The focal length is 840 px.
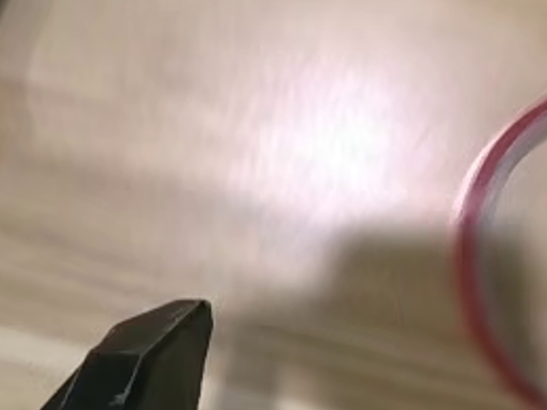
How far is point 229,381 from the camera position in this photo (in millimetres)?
203

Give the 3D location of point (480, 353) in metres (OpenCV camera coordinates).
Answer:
(0.050, 0.036, 0.197)

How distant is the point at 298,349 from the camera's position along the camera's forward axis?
202 millimetres

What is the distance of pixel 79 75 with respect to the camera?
0.691ft

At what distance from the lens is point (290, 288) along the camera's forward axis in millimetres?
203

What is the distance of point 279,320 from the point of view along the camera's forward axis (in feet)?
0.664

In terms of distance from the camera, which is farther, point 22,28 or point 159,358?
point 22,28

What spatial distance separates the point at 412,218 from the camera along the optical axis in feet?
0.659

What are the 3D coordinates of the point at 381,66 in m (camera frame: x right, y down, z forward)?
(0.026, -0.033, 0.204)

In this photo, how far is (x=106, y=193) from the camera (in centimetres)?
20.8

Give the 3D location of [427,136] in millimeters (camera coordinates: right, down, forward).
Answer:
(37, -16, 202)

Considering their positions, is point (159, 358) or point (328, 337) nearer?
point (159, 358)

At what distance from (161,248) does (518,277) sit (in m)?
0.087

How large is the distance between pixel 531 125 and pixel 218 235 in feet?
0.263

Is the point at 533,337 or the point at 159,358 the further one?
the point at 533,337

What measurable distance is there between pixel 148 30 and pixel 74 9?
18mm

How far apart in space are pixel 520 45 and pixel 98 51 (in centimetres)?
10.1

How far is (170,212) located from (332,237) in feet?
0.130

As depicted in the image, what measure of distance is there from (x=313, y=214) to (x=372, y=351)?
36 millimetres

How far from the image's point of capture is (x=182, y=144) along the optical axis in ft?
0.680

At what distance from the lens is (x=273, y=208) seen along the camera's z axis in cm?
20.4
